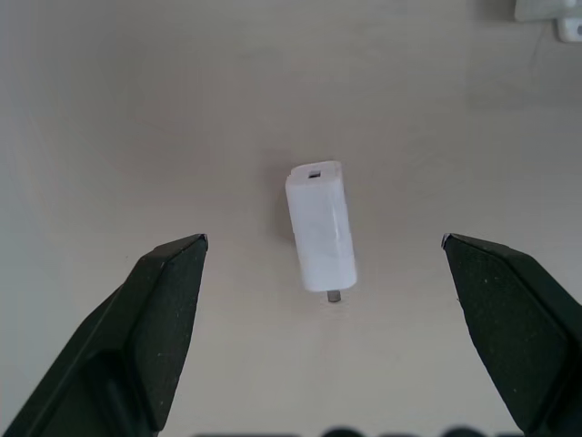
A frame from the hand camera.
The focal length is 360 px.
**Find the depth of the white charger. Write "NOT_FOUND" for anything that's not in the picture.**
approx. 14.0 cm

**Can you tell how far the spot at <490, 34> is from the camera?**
approx. 13.4 cm

